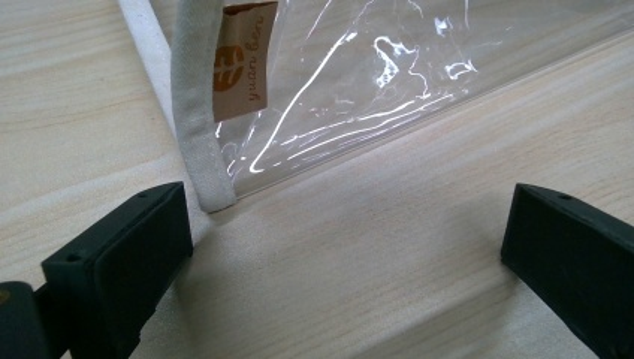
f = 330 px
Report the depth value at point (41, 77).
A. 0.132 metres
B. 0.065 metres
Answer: A
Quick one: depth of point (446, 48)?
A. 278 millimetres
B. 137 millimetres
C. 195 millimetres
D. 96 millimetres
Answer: B
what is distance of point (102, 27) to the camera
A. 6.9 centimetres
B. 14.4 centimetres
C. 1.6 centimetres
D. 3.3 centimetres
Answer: B
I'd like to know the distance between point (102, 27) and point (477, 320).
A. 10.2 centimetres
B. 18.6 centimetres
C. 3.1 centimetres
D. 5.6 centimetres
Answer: B
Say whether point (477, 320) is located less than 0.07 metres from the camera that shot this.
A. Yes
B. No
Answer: B
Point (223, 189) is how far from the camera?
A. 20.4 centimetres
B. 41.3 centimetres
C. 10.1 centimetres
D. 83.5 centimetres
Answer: C
